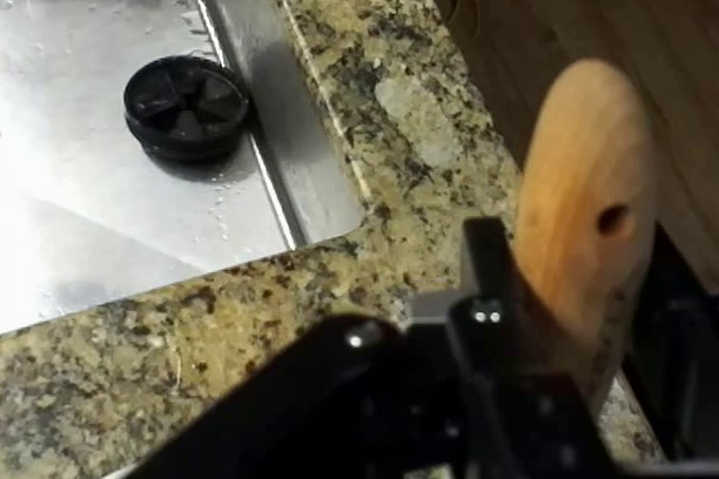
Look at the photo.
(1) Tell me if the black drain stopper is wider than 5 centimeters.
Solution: yes
